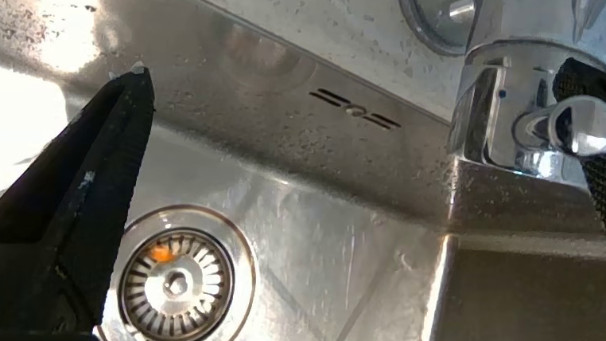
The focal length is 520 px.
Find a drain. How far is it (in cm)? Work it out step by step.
Position in the image: (176, 284)
Opposite edges: (129, 319), (226, 255)
Apparent size = sqrt((226 - 129)^2 + (319 - 255)^2) = 116 px
Physical size: about 8.2 cm
Distance = focal length * physical size / apparent size = 520 * 8.2 / 116 = 36.8 cm
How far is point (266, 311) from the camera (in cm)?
42.1
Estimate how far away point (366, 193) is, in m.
0.425
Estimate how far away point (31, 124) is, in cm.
34.9
